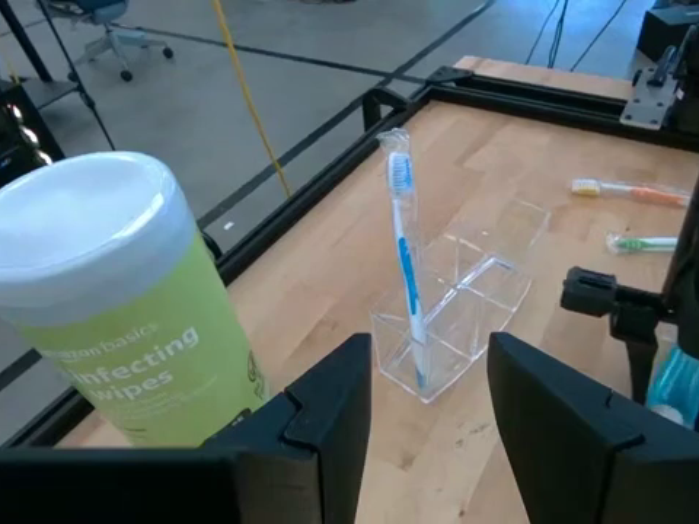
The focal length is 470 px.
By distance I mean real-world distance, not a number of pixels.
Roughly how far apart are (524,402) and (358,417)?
1.17 inches

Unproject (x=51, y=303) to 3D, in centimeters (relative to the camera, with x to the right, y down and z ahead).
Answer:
(-13.3, 1.9, 22.0)

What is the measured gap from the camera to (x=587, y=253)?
0.463 meters

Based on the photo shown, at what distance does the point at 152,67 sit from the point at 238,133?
1.245 meters

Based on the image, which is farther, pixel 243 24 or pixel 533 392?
pixel 243 24

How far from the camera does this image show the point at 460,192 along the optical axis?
560mm

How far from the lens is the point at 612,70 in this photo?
2.547 m

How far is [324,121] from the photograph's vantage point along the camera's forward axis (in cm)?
249.5

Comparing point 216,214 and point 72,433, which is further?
point 216,214

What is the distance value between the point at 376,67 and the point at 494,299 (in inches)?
108.73

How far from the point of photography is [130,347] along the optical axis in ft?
0.818

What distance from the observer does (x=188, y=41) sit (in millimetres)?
3587

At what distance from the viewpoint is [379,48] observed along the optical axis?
10.256ft

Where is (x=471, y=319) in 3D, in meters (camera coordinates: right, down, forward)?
(0.111, 0.052, 0.423)

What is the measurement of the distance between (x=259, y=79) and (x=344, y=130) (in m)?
0.917

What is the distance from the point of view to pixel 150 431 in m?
0.301

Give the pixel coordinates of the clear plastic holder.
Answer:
[460, 304]

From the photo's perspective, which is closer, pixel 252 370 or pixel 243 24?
pixel 252 370
